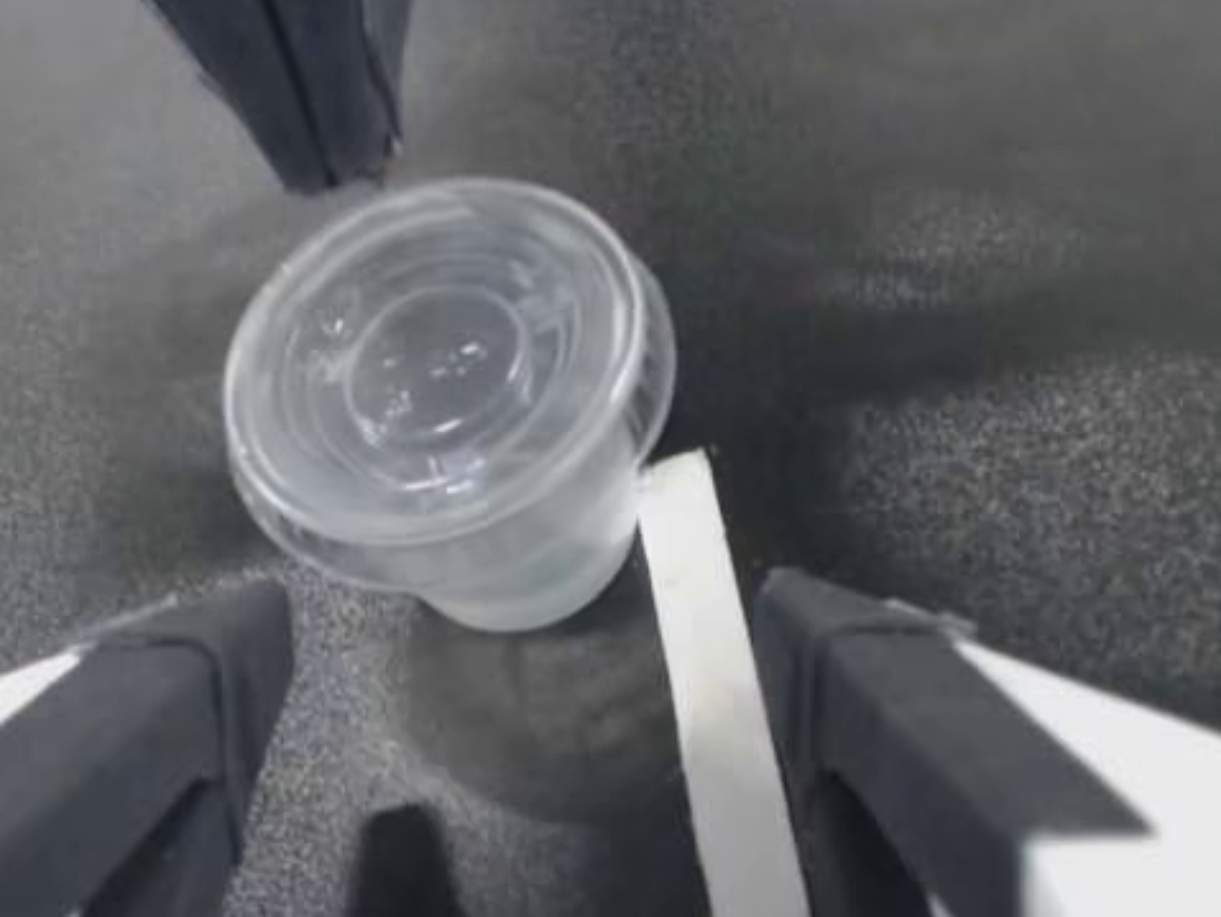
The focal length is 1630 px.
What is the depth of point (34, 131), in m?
0.244
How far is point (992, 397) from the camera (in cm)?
17.2
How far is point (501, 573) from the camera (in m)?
0.152
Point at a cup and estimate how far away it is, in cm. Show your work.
Location: (450, 389)
Opposite edges: (380, 590), (523, 185)
Size in pixels = √((523 − 380)² + (590 − 185)²) = 430 px
True size ≈ 4.0 cm
Depth = focal length × true size / size in pixels = 1630 × 4.0 / 430 = 15.2 cm
